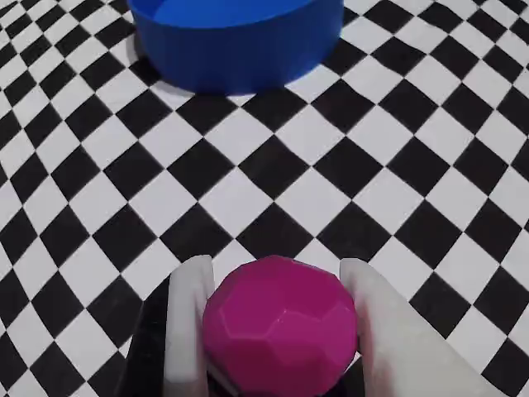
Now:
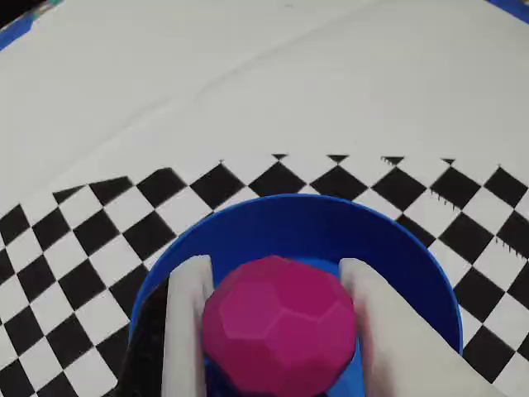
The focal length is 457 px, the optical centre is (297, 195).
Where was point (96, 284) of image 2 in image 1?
[98, 5]
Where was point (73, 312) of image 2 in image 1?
[79, 24]
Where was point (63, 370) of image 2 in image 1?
[64, 60]
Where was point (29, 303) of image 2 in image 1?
[43, 33]
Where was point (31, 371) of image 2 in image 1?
[37, 72]
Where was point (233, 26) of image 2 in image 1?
out of view
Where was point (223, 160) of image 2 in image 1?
out of view
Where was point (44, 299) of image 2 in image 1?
[56, 26]
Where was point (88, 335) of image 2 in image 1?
[88, 33]
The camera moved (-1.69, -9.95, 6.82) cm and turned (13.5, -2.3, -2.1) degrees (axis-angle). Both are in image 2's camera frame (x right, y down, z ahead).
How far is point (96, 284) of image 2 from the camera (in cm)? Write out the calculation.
Same point in image 1: (98, 5)
Lens distortion: too large to triangulate
Estimated depth ≈ 17.7 cm
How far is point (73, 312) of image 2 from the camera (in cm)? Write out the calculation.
Same point in image 1: (79, 24)
Lens distortion: too large to triangulate
Estimated depth ≈ 16.8 cm
